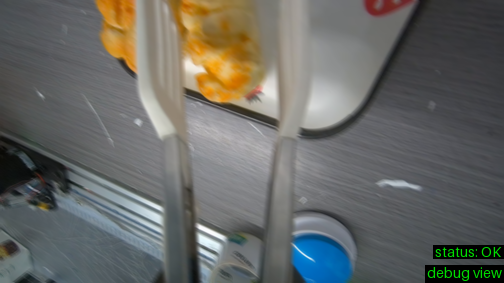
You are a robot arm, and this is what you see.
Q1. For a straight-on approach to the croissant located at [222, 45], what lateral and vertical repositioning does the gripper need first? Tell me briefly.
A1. Roughly 0.1in left and 3.6in up.

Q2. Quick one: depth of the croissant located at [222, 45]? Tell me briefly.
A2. Estimated at 5.5in.

